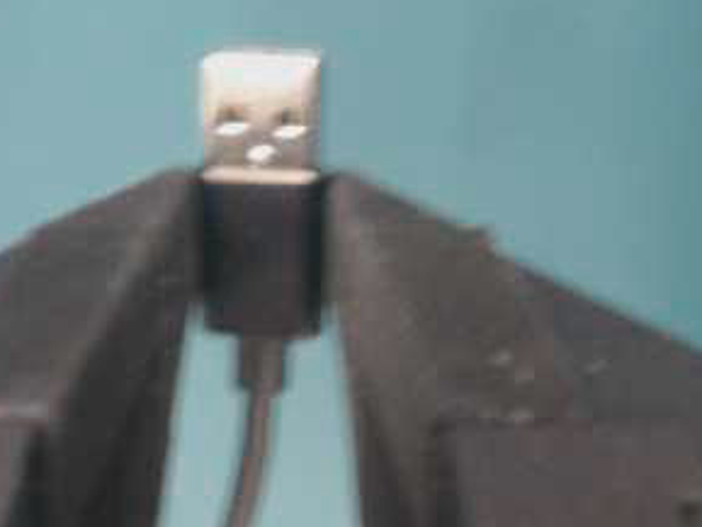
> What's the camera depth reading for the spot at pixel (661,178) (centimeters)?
31.5
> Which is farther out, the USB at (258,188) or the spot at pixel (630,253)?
spot at pixel (630,253)
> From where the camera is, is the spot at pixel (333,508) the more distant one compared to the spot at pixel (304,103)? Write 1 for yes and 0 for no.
1
